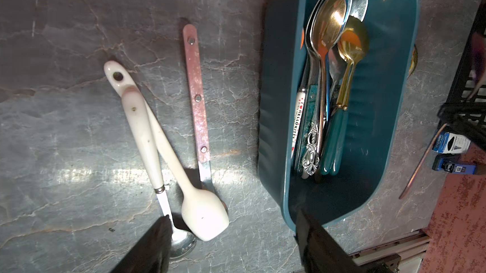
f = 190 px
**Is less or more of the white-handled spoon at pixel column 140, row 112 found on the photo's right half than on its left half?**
Less.

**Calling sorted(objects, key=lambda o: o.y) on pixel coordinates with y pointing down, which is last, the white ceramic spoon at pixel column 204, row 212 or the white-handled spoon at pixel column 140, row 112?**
The white ceramic spoon.

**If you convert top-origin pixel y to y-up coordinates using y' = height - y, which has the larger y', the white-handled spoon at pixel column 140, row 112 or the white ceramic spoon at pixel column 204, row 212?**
The white-handled spoon.

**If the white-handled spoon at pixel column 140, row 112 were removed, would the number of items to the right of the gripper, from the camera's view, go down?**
No.

